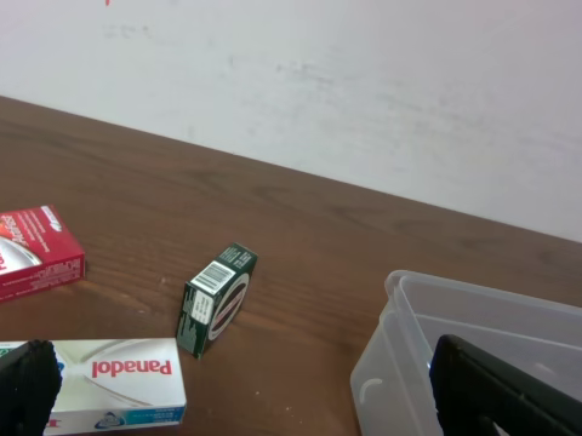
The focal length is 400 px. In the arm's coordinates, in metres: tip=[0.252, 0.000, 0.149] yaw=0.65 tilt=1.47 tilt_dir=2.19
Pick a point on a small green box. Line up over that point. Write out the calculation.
Small green box: at (215, 291)
Going straight down, the gripper lands: below the image
Error right in the image: about 0.014 m
Error up in the image: about 0.131 m
Image right, in the arm's axes = (cos(yaw), sin(yaw)) = (cos(0.65), sin(0.65)) = (0.796, 0.605)
Image up, in the arm's axes = (-sin(yaw), cos(yaw)) = (-0.605, 0.796)
Move = error right * image right + error up * image up = 0.014 * (0.796, 0.605) + 0.131 * (-0.605, 0.796) = (-0.068, 0.113) m
New position = tip + move = (0.252, 0.000) + (-0.068, 0.113) = (0.184, 0.113) m
Length of the move = sqrt((-0.068)^2 + 0.113^2) = 0.132 m
Lined up before the move (within 0.02 m)? 0.132 >= 0.02, so no
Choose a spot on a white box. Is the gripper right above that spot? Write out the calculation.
White box: at (124, 383)
Going straight down, the gripper lands: below the image
Error right in the image: about -0.029 m
Error up in the image: about 0.080 m
Image right, in the arm's axes = (cos(yaw), sin(yaw)) = (cos(0.65), sin(0.65)) = (0.796, 0.605)
Image up, in the arm's axes = (-sin(yaw), cos(yaw)) = (-0.605, 0.796)
Move = error right * image right + error up * image up = -0.029 * (0.796, 0.605) + 0.080 * (-0.605, 0.796) = (-0.071, 0.046) m
New position = tip + move = (0.252, 0.000) + (-0.071, 0.046) = (0.181, 0.046) m
Length of the move = sqrt((-0.071)^2 + 0.046^2) = 0.085 m
Lined up (within 0.02 m)? 0.085 >= 0.02, so no
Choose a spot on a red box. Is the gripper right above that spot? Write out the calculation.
Red box: at (10, 252)
Going straight down, the gripper lands: below the image
Error right in the image: about -0.134 m
Error up in the image: about 0.169 m
Image right, in the arm's axes = (cos(yaw), sin(yaw)) = (cos(0.65), sin(0.65)) = (0.796, 0.605)
Image up, in the arm's axes = (-sin(yaw), cos(yaw)) = (-0.605, 0.796)
Move = error right * image right + error up * image up = -0.134 * (0.796, 0.605) + 0.169 * (-0.605, 0.796) = (-0.209, 0.053) m
New position = tip + move = (0.252, 0.000) + (-0.209, 0.053) = (0.043, 0.053) m
Length of the move = sqrt((-0.209)^2 + 0.053^2) = 0.216 m
Lined up (within 0.02 m)? 0.216 >= 0.02, so no
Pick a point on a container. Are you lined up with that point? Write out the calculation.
Container: at (557, 339)
Going straight down, the gripper lands: below the image
Error right in the image: about 0.265 m
Error up in the image: about 0.130 m
Image right, in the arm's axes = (cos(yaw), sin(yaw)) = (cos(0.65), sin(0.65)) = (0.796, 0.605)
Image up, in the arm's axes = (-sin(yaw), cos(yaw)) = (-0.605, 0.796)
Move = error right * image right + error up * image up = 0.265 * (0.796, 0.605) + 0.130 * (-0.605, 0.796) = (0.132, 0.264) m
New position = tip + move = (0.252, 0.000) + (0.132, 0.264) = (0.384, 0.264) m
Length of the move = sqrt(0.132^2 + 0.264^2) = 0.295 m
Lined up (within 0.02 m)? 0.295 >= 0.02, so no
